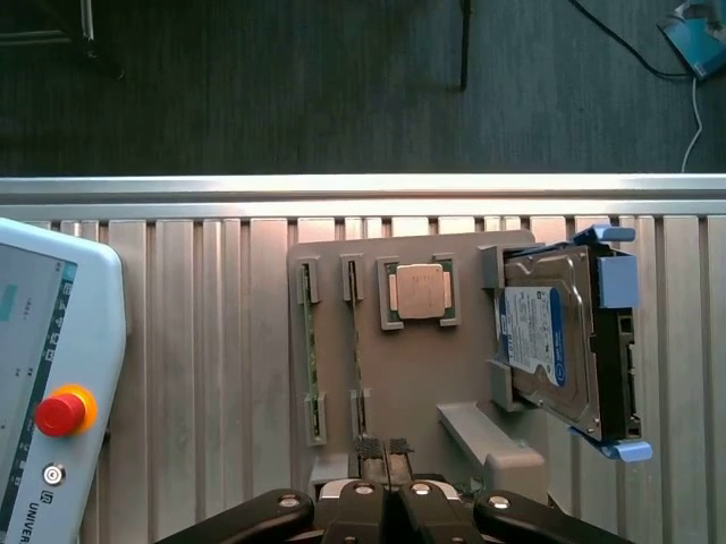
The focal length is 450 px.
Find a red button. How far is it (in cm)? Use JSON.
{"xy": [59, 414], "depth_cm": 31.1}
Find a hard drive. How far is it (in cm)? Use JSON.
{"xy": [565, 342], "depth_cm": 25.3}
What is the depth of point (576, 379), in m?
0.244
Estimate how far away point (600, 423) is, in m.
0.225
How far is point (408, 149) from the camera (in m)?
1.251
